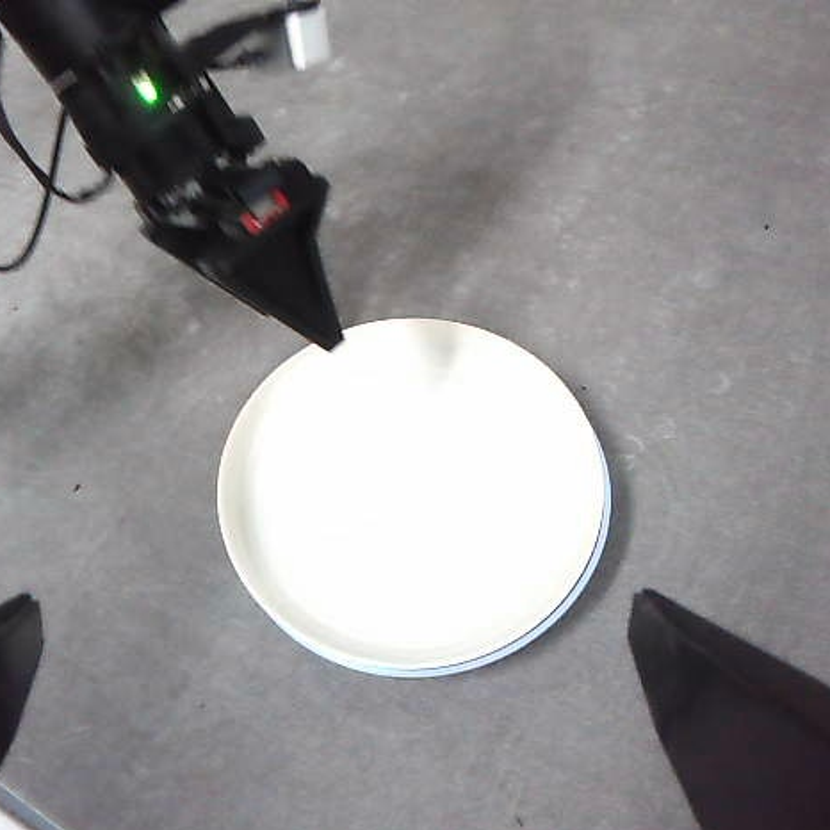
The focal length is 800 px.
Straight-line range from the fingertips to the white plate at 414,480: 33.1cm.
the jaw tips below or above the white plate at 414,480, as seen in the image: Below.
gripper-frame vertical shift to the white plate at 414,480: Down: 12.0cm.
